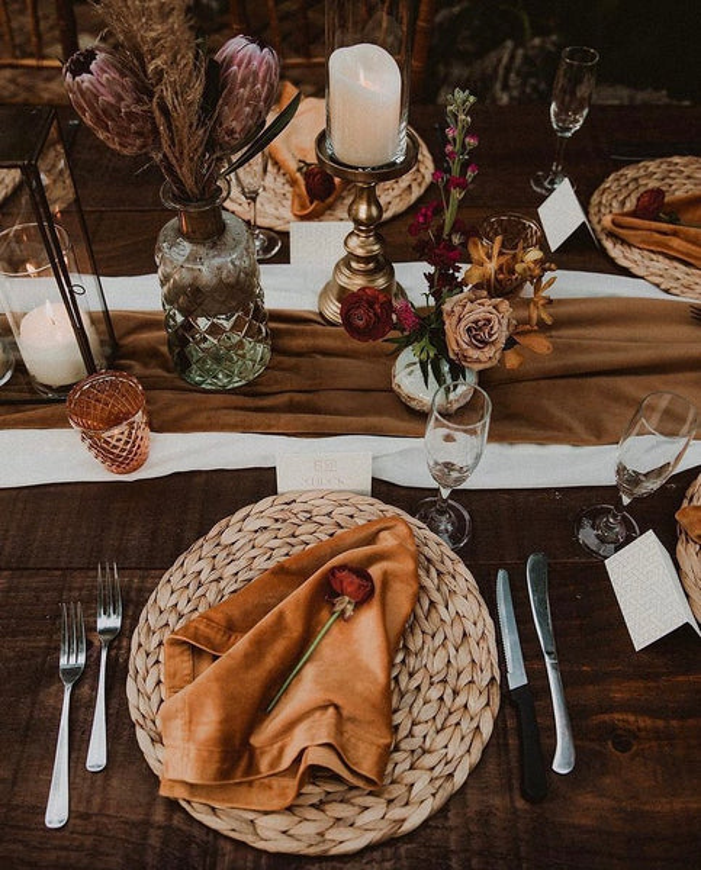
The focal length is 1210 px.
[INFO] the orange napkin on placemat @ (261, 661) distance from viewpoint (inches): 42
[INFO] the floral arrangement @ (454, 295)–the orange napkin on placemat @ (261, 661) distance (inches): 16
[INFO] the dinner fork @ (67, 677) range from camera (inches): 44
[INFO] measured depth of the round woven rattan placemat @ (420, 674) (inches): 44
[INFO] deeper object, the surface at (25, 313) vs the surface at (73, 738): surface at (25, 313)
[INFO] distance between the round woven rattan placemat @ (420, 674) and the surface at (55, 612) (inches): 14
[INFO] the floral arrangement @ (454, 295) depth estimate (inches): 48
